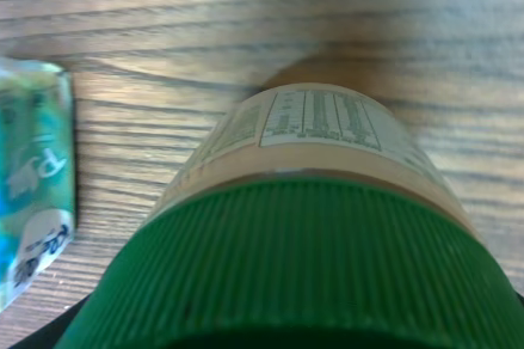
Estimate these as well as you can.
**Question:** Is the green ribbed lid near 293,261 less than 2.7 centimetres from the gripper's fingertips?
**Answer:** no

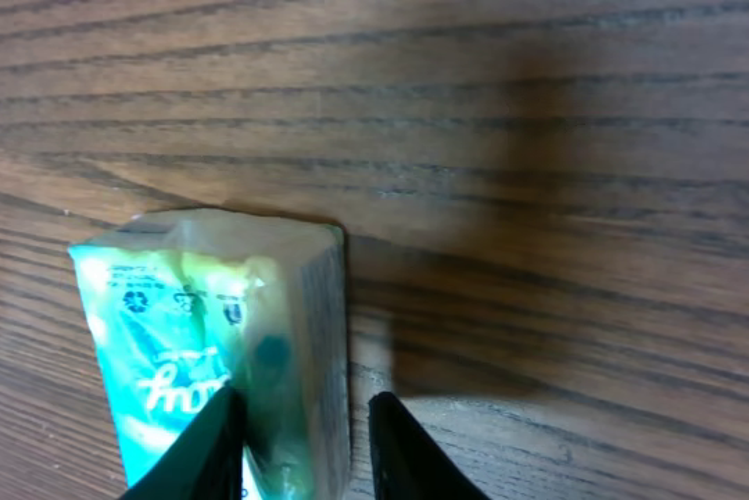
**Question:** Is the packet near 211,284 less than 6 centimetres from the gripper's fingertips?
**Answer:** yes

